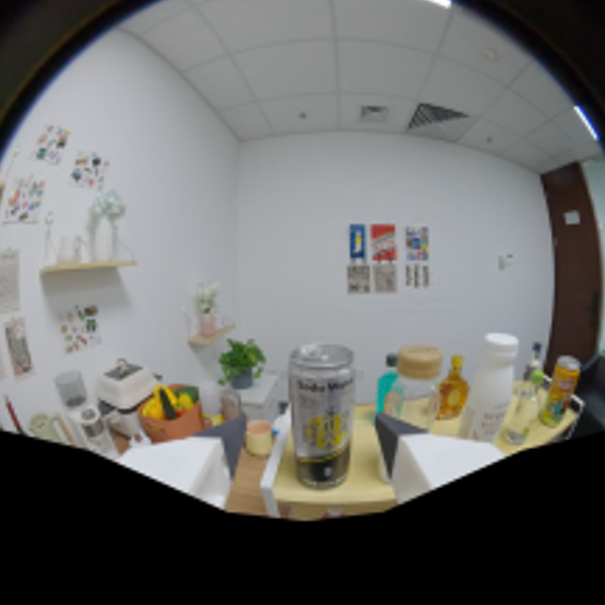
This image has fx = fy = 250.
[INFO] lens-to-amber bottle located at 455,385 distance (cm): 28
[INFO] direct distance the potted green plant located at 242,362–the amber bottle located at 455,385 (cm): 124
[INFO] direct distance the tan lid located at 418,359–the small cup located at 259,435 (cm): 59
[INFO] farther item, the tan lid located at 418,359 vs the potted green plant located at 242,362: potted green plant
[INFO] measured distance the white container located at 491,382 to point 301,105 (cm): 200
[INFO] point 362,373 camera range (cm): 202
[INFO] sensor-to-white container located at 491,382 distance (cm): 16
